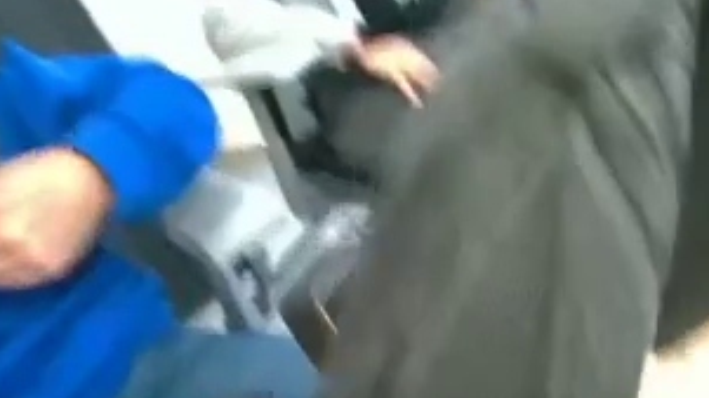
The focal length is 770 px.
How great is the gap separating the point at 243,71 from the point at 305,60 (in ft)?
0.38

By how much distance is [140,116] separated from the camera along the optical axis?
69.3 cm

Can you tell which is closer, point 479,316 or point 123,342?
point 479,316

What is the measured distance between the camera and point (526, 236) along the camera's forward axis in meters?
0.09

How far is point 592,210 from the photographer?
88mm

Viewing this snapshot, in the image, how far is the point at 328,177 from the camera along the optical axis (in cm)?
148.6

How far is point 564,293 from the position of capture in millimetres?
85

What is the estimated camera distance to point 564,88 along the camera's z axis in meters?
0.09

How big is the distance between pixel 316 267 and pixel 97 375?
47.0cm

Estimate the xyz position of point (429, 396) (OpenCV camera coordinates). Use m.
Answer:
(0.009, 0.023, 0.086)

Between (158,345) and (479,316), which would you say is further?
(158,345)

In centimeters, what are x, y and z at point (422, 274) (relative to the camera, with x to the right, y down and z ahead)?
(0.8, 0.9, 9.1)

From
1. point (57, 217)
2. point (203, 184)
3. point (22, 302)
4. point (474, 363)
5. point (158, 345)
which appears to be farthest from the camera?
point (203, 184)

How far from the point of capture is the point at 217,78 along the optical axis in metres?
1.34

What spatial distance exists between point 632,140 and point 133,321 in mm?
764

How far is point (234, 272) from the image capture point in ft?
3.14

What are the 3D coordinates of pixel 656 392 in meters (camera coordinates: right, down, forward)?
(0.108, 0.070, 0.271)

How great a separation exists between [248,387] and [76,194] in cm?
24.3

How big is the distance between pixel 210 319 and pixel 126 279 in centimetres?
18.5

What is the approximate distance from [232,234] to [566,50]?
709mm

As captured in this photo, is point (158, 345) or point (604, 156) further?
point (158, 345)

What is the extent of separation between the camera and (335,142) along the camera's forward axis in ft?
4.51

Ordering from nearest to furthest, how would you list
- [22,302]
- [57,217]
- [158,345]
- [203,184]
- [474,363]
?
[474,363] → [57,217] → [22,302] → [158,345] → [203,184]
